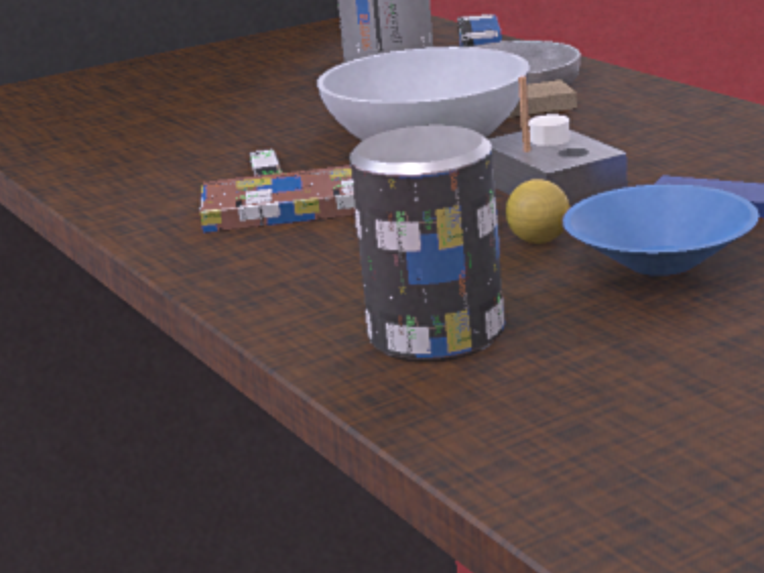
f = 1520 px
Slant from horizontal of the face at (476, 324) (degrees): 90
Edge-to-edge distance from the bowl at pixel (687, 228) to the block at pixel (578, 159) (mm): 57
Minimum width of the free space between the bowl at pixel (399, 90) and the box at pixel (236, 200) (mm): 26
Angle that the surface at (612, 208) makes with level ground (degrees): 39
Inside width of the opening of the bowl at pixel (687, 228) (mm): 106
